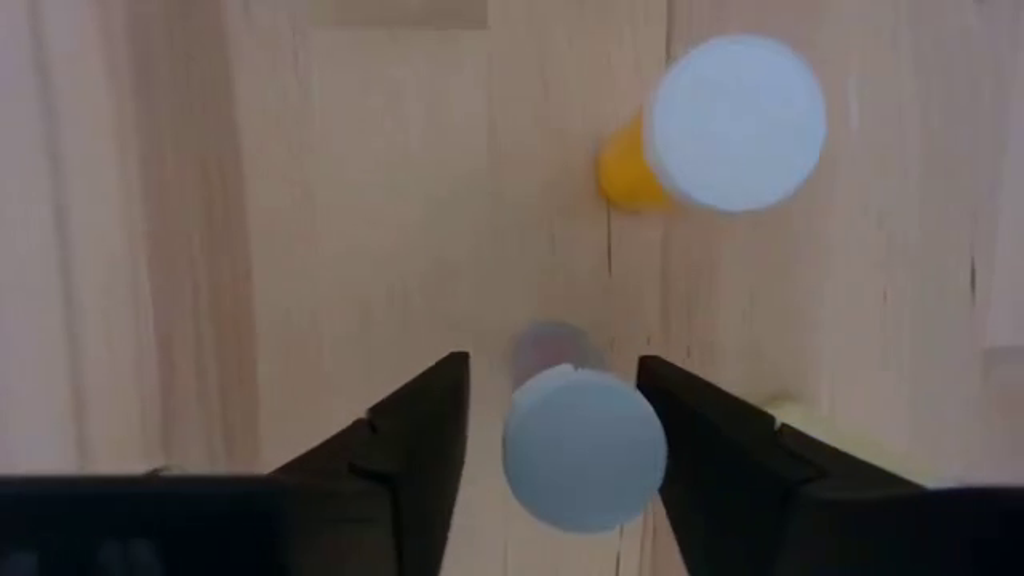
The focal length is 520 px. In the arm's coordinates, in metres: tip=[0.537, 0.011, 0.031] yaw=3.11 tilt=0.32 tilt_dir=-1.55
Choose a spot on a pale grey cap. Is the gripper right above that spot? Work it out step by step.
Pale grey cap: pixel (584, 448)
Spot straight below the gripper: (563, 383)
Gap right in the picture ≈ 0.000 m
Gap up in the picture ≈ -0.004 m
Picture right, in the arm's axes = (cos(yaw), sin(yaw)) = (cos(3.11), sin(3.11)) = (-1.000, 0.032)
Picture up, in the arm's axes = (-sin(yaw), cos(yaw)) = (-0.032, -1.000)
Move = gap right × picture right + gap up × picture up = 0.000 × (-1.000, 0.032) + (-0.004) × (-0.032, -1.000) = (0.000, 0.004) m
Goal = tip + move = (0.537, 0.011) + (0.000, 0.004) = (0.537, 0.015) m
Distance to move = √(0.000² + 0.004²) = 0.004 m
Lined up (within 0.02 m)? 0.004 < 0.02, so yes
